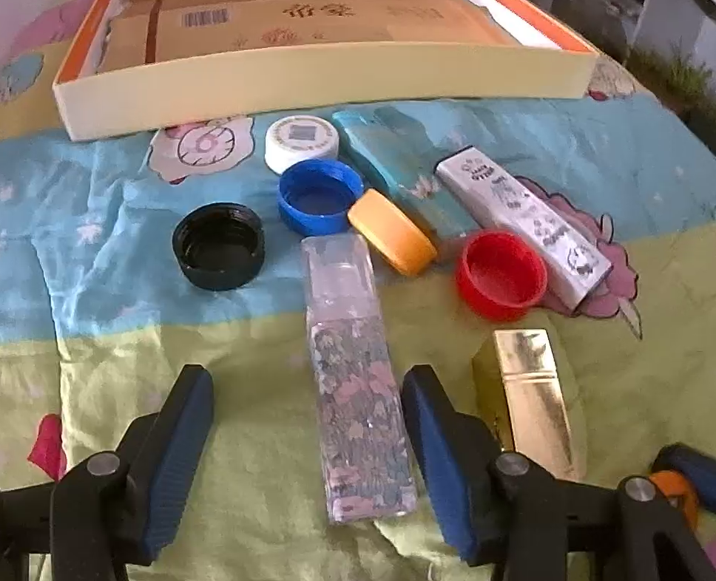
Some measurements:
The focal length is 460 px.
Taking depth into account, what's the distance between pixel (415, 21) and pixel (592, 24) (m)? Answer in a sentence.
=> The distance is about 1.492 m.
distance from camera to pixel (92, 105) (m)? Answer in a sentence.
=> Its depth is about 0.161 m.
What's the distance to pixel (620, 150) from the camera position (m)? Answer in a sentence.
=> That's 0.220 m.
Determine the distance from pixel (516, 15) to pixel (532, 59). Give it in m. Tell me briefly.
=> Looks like 0.106 m.
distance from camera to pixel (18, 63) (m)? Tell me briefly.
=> Close to 0.224 m.
